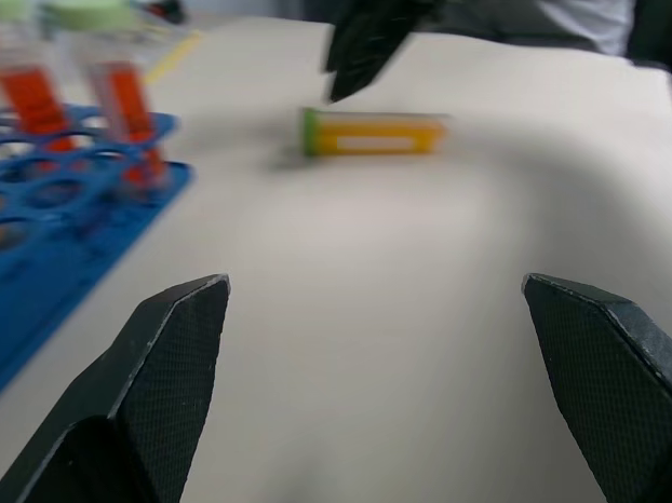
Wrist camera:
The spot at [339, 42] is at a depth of 29.1 centimeters.
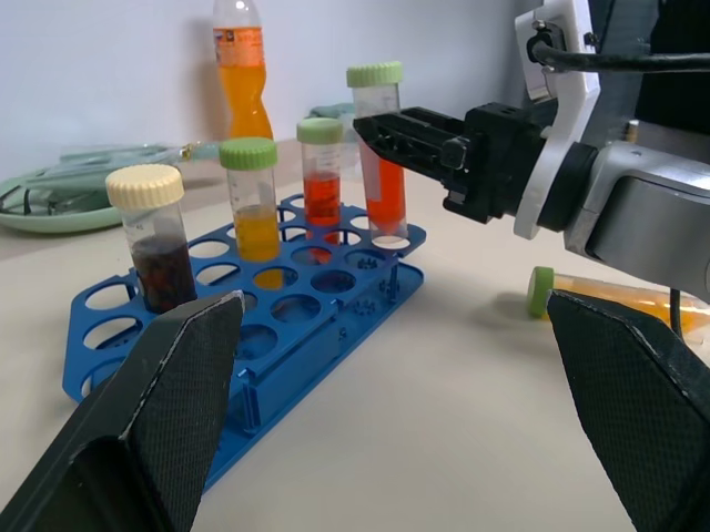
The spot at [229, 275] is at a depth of 29.0 centimeters.
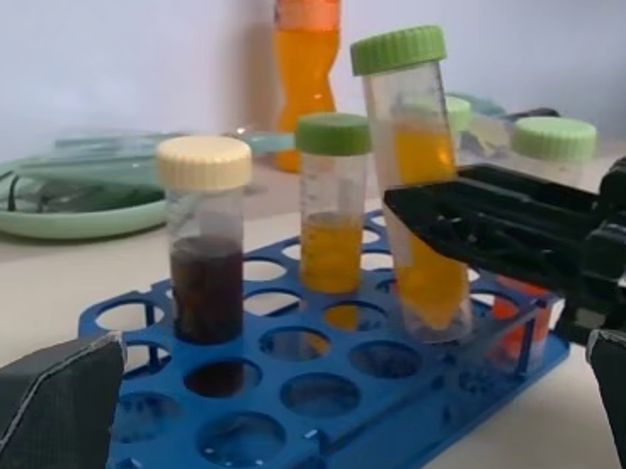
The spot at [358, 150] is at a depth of 28.1 centimeters.
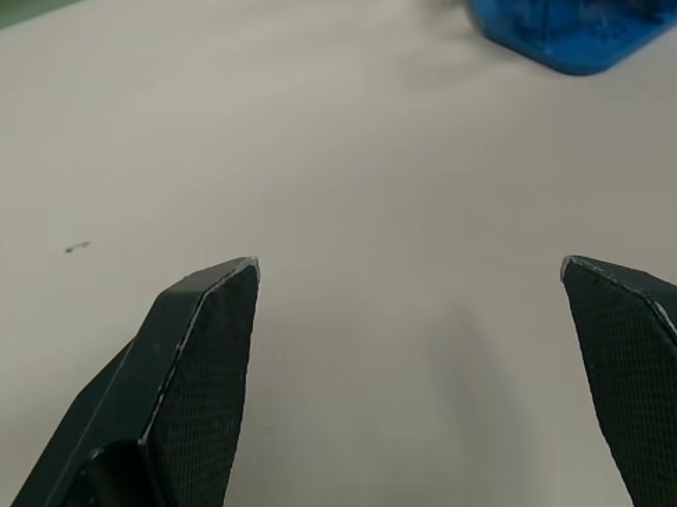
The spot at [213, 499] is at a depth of 7.6 centimeters.
